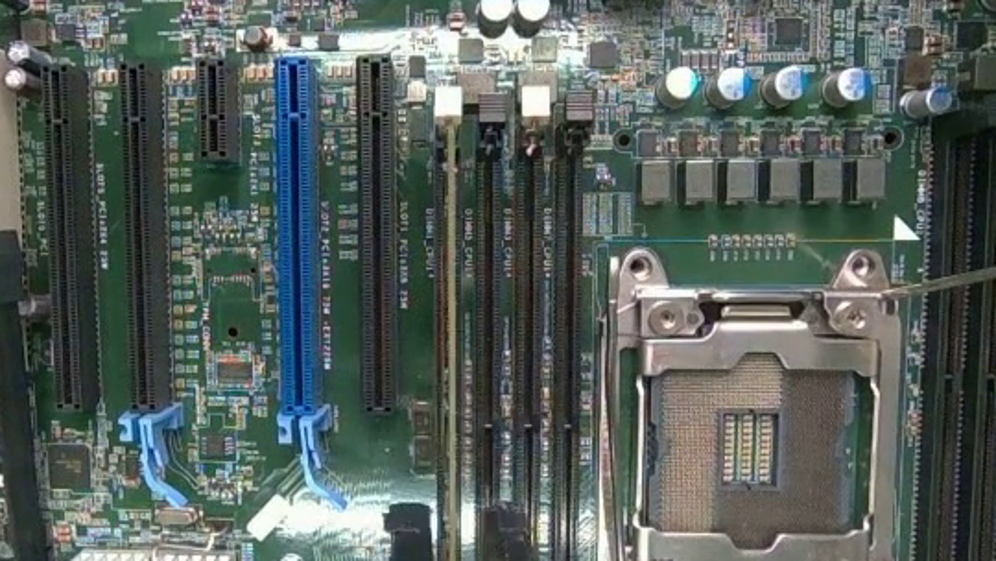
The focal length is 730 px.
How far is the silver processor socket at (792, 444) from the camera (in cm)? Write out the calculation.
Physical size ≈ 7.6 cm
Edge pixels: (603, 443), (898, 445)
Apparent size = sqrt((898 - 603)^2 + (445 - 443)^2) = 295 px
Distance from the camera = focal length * physical size / apparent size = 730 * 7.6 / 295 = 18.8 cm
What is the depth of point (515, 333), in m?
0.189
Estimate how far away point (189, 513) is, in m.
0.196
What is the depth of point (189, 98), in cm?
19.1
